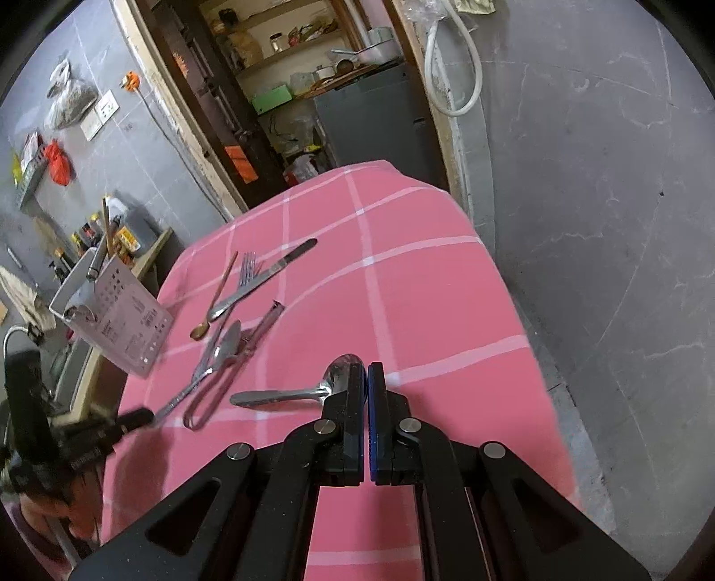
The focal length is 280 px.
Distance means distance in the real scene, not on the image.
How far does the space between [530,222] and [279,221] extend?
69.4cm

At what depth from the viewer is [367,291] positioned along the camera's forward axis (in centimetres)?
21.0

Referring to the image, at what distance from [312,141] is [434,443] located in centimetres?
203.3

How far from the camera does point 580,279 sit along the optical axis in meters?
0.518

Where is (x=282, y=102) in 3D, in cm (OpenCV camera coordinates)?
(-49.1, -126.5, 137.2)

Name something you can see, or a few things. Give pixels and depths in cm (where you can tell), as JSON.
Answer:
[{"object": "pink tablecloth", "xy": [425, 286], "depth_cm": 19.6}, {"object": "steel spoon", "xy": [286, 396]}]

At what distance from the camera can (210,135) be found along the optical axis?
2.109 feet

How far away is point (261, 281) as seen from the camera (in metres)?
0.298

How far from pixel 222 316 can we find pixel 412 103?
1102 mm

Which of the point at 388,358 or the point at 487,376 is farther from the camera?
the point at 388,358

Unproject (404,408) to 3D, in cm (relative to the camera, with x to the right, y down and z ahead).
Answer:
(1.6, 3.9, 9.4)

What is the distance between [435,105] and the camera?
564 millimetres

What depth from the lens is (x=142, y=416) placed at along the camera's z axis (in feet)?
0.587

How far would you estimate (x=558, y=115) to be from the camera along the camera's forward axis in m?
0.346

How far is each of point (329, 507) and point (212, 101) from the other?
165.8cm

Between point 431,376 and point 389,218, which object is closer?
point 431,376

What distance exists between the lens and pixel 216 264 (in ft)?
1.202

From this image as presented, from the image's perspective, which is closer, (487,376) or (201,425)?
(487,376)
